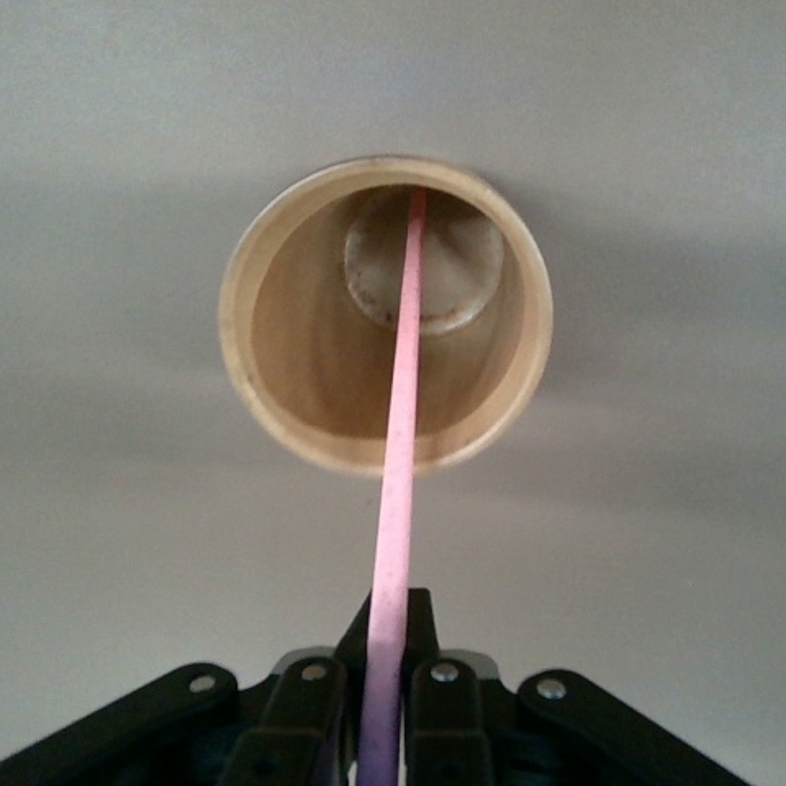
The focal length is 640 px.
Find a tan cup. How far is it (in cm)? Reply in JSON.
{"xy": [310, 352], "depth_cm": 20.4}
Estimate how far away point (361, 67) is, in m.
0.248
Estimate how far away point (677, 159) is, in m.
0.256
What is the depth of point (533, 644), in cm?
34.6
